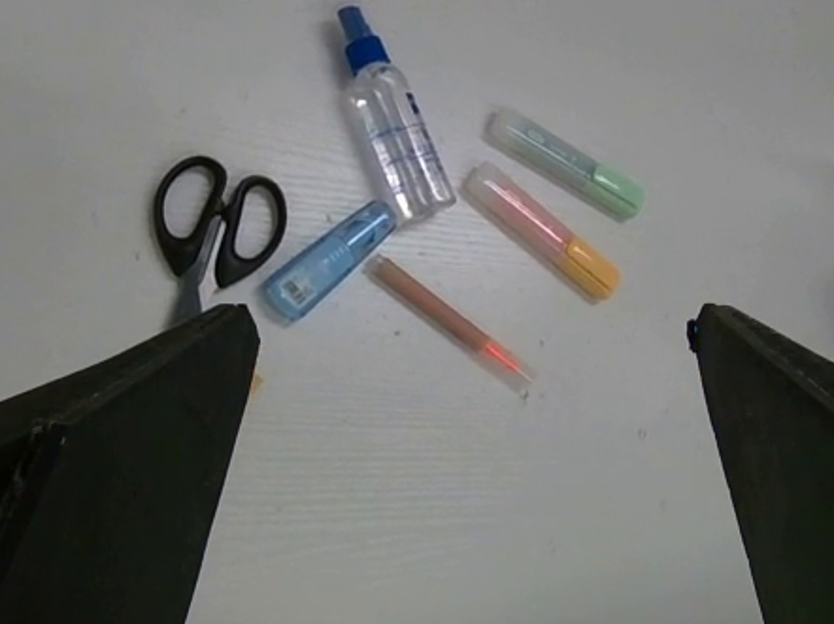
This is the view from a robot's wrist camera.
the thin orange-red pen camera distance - 41 cm.
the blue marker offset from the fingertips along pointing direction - 14 cm.
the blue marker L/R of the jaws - Left.
